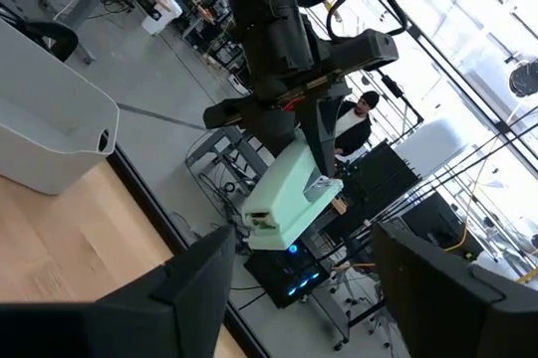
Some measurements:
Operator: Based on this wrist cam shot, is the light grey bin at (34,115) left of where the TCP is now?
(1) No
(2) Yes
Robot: 2
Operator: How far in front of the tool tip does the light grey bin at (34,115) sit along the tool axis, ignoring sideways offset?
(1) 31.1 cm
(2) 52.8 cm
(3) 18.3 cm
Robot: 1
